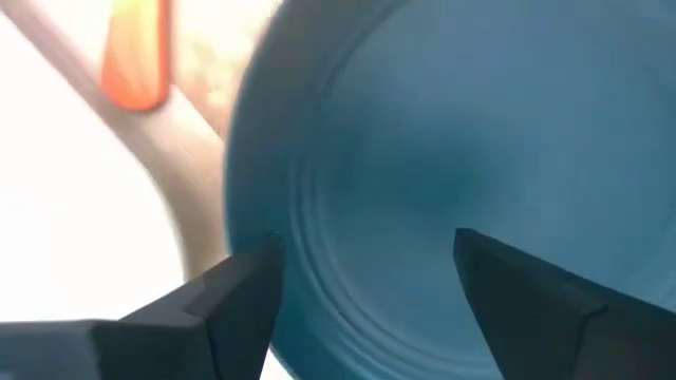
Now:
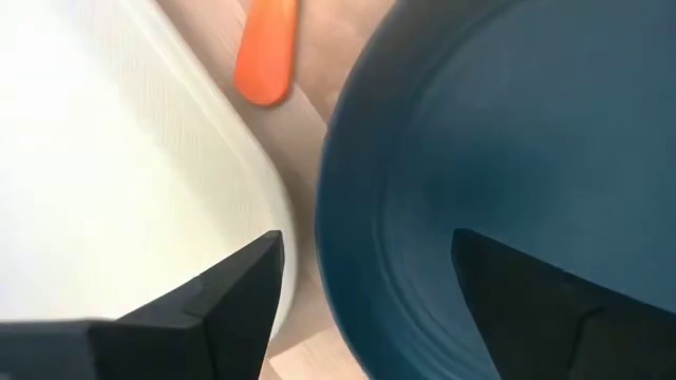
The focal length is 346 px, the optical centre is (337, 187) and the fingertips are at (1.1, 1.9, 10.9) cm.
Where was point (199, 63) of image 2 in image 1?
[53, 68]
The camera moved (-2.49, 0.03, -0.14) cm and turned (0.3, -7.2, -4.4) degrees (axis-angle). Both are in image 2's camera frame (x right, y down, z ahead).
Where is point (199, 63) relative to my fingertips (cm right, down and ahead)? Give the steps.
Same point in image 1: (53, 68)
Lens distortion: small
With the camera's turn undone = (53, 68) rotated by (-0.3, 7.2, 4.4) degrees = (128, 62)
Disparity in x = 128 - 199 = -71 px
Pixels from centre = 128 - 337 = -209 px
Depth = (focal length * move right - pixels from centre * move ahead) / disparity = (346 * (-2.49) - (-209) * (-0.14)) / (-71) = (-861.54 - 29.26) / (-71) = -890.8 / (-71) = 12.5 cm
Right of the camera = (x - centre x) * depth / focal length = (199 - 337) * 12.5 / 346 = -5.0 cm
Down from the camera = (y - centre y) * depth / focal length = (63 - 187) * 12.5 / 346 = -4.5 cm
Offset = (right, down, depth) - fingertips = (-5.0, -4.5, 12.5) - (1.1, 1.9, 10.9) = (-6.1, -6.4, 1.6) cm
Between the fingers? no
